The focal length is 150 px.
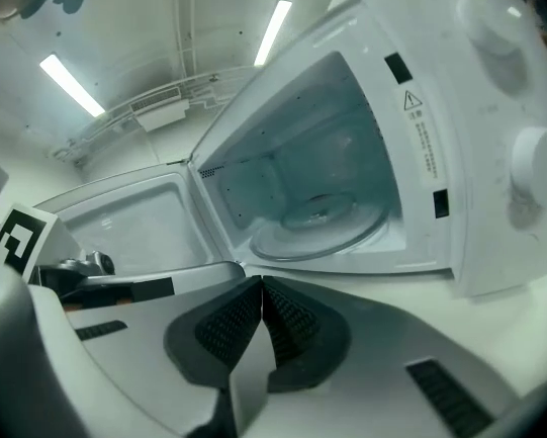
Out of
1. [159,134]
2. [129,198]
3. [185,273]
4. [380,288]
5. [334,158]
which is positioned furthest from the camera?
[159,134]

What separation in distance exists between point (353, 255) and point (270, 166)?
1.141 ft

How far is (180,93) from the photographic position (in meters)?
1.81

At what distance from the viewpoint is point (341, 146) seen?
0.32 meters

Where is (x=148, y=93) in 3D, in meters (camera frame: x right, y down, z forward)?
(-1.934, -1.923, 1.447)

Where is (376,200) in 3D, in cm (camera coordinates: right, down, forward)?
(18.1, -2.9, 24.1)

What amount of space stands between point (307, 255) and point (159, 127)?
372.5cm

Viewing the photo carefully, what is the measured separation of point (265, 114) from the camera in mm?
153

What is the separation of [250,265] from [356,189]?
12.02 inches

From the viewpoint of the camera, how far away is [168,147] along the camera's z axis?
2.46m

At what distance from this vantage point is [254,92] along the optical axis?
0.13 metres

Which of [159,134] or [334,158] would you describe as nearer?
[334,158]

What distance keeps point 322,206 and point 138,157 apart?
361.7 cm

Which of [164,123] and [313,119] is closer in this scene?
[313,119]

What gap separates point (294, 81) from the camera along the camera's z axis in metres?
0.10

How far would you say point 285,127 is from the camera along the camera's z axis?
30.0 cm

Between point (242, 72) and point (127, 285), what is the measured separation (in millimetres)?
3407

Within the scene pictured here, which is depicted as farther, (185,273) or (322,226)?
(322,226)

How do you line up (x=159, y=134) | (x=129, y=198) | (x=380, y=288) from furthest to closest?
(x=159, y=134) → (x=129, y=198) → (x=380, y=288)

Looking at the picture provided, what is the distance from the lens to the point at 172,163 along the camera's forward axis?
0.739 feet

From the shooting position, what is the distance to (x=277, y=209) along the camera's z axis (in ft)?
1.40

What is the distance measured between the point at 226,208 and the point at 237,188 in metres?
0.06

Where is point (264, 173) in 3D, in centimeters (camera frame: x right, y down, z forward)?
(-2.5, -12.8, 41.5)
